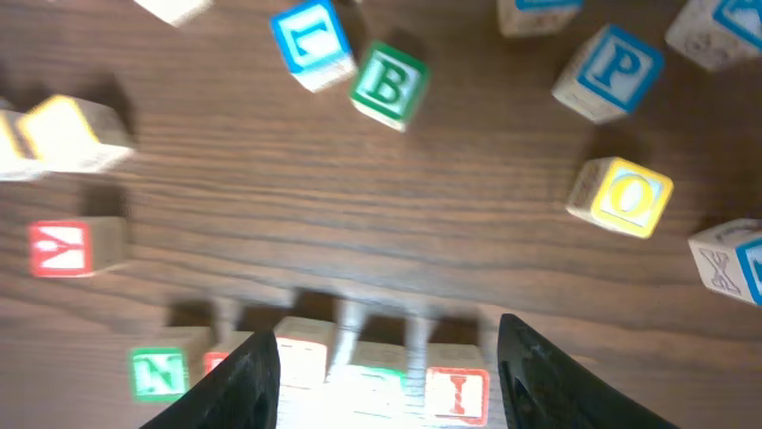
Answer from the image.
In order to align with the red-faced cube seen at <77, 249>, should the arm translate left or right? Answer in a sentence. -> For the red-faced cube seen at <77, 249>, it's left.
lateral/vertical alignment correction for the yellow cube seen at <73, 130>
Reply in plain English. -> 15.8 cm left and 2.8 cm up to line up with the yellow cube seen at <73, 130>.
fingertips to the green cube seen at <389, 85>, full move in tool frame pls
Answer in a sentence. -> The hand-frame displacement from the fingertips to the green cube seen at <389, 85> is 0.5 cm right, 5.0 cm up and 12.2 cm forward.
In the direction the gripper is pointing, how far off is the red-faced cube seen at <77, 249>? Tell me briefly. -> 10.4 cm more.
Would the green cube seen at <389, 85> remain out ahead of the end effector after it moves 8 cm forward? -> yes
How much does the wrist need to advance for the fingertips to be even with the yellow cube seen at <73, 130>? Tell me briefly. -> The yellow cube seen at <73, 130>: 12.5 cm.
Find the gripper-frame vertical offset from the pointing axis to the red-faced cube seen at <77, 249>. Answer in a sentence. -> The gripper's vertical error to the red-faced cube seen at <77, 249>, expressed in its own frame, is 3.1 cm down.
